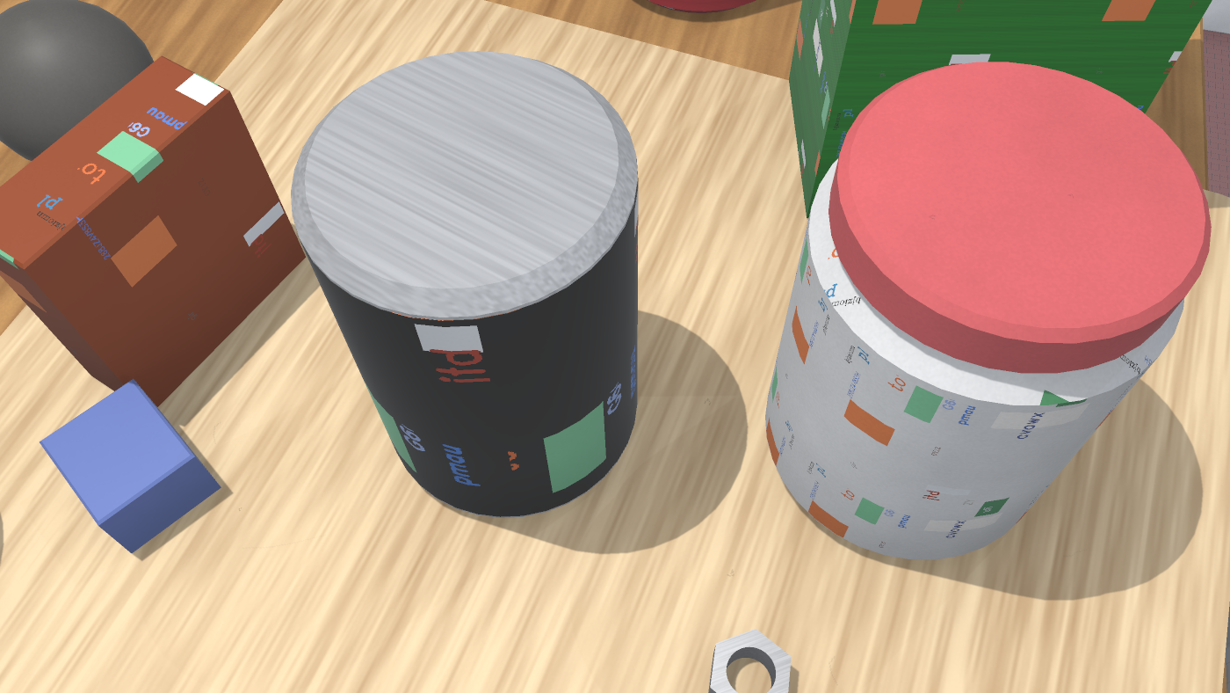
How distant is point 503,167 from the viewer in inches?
8.36

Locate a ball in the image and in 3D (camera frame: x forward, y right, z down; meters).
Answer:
(60, 69), at (0.317, -0.173, -0.087)

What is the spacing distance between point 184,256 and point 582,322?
0.137m

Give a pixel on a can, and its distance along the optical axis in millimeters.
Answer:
(482,272), 198 millimeters

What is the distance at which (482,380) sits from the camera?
0.219m

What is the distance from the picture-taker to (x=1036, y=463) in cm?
22.6

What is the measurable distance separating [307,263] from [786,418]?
6.70 inches

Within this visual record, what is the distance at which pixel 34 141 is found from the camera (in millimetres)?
325

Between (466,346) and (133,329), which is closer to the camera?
(466,346)

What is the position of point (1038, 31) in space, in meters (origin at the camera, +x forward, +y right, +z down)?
(0.275, 0.115, -0.085)

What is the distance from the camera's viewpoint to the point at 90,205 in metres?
0.253

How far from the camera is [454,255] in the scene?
0.201 metres

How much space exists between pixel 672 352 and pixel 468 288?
13.0 cm

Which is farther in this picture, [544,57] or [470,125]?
[544,57]

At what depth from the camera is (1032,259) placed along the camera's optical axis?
194 mm

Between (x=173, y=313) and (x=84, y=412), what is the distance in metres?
0.036

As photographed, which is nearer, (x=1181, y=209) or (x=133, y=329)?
(x=1181, y=209)

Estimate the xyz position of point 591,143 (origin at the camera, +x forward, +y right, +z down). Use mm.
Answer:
(216, -5, -43)

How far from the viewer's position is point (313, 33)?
396 mm
